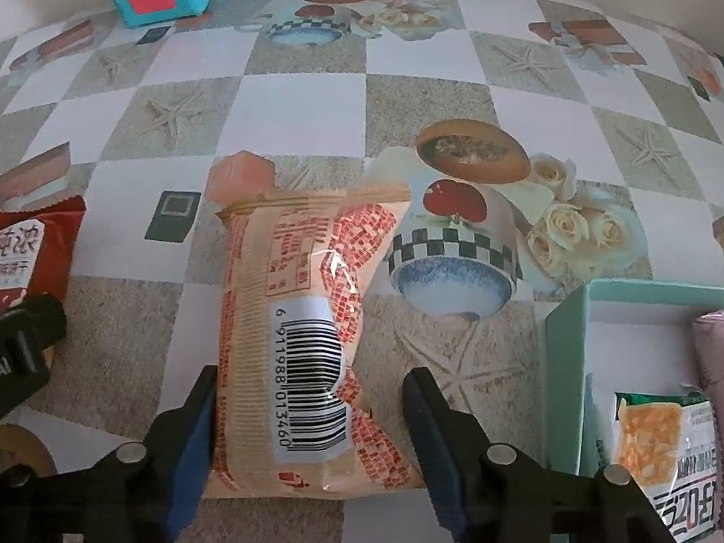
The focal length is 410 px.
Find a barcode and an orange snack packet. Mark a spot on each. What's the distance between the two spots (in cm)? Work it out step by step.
Barcode: pixel (305, 349), depth ≈ 9.1 cm
Orange snack packet: pixel (295, 426), depth ≈ 8.6 cm
Gap in the image plane ≈ 1.7 cm
Depth gap = 9.1 − 8.6 = 0.5 cm
Distance = √(gap in the image plane² + depth gap²) = √(1.7² + 0.5²) = 1.8 cm
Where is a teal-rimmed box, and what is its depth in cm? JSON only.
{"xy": [568, 390], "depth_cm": 9.9}
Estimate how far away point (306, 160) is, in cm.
17.1
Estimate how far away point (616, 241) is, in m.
0.141
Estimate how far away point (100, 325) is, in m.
0.144
